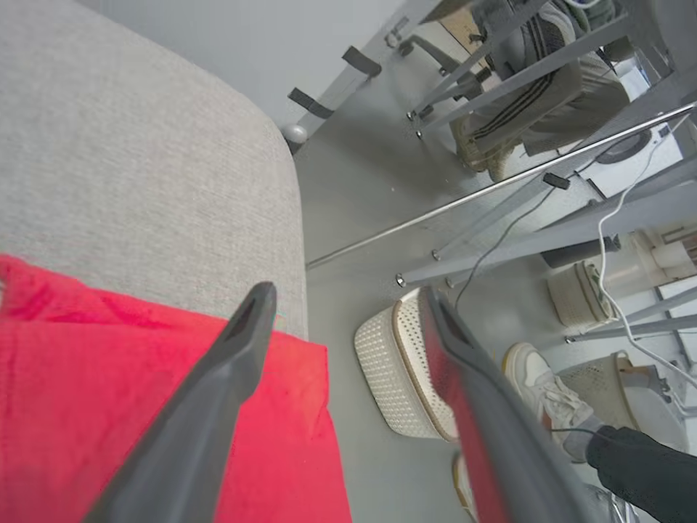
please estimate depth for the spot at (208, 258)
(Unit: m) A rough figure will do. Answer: Its depth is about 0.23 m.
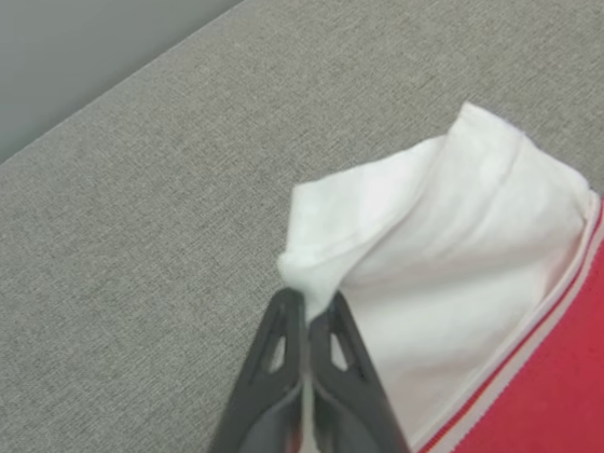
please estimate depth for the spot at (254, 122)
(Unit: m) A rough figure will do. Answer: Its depth is about 0.25 m.
